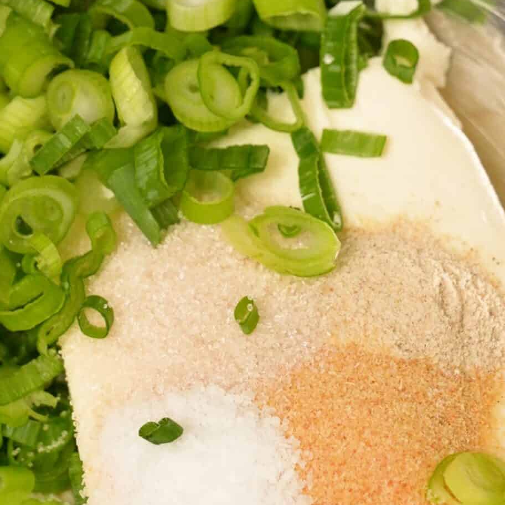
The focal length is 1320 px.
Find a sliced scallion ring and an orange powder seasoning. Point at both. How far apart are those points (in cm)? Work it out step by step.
Sliced scallion ring: pixel (286, 230), depth ≈ 22.5 cm
Orange powder seasoning: pixel (377, 444), depth ≈ 20.6 cm
Offset in the image plane ≈ 3.5 cm
Depth offset = 22.5 - 20.6 = 1.9 cm
Distance = sqrt(offset in the image plane^2 + depth offset^2) = sqrt(3.5^2 + 1.9^2) = 4.0 cm
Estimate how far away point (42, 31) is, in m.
0.233
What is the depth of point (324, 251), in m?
0.221
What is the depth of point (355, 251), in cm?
22.8
